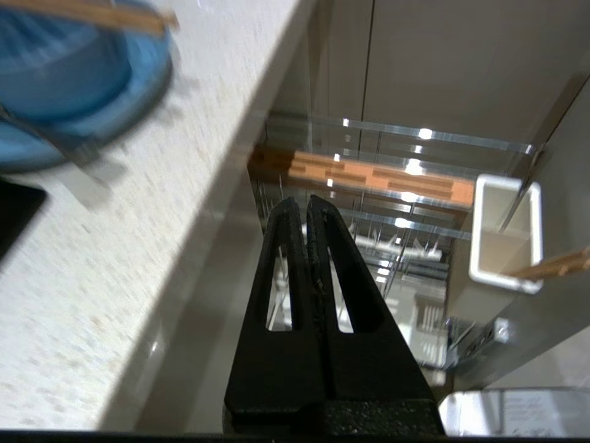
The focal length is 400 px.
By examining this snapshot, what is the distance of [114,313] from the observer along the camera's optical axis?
199mm

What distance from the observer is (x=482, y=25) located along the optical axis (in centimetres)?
56.7

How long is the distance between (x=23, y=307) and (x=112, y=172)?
9.7 centimetres

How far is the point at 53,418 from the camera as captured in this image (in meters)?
0.171

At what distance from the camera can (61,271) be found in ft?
0.704

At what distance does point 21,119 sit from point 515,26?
0.601 meters

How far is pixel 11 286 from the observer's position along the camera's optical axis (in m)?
0.211

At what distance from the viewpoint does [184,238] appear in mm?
224

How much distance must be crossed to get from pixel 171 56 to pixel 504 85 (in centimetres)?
52.9

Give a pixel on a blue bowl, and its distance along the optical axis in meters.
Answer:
[42, 67], 0.236 meters

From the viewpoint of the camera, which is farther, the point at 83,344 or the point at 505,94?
the point at 505,94

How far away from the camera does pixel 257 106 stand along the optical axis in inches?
11.86

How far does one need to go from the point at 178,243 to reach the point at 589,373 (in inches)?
42.26

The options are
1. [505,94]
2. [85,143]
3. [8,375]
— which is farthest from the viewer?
[505,94]

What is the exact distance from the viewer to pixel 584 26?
1.775 ft

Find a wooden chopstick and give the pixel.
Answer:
[80,13]

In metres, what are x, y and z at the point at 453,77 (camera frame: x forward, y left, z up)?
(0.643, -0.244, 0.225)

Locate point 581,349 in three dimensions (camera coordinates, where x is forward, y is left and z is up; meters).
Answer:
(0.985, -0.674, -0.303)

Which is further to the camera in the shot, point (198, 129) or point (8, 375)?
point (198, 129)
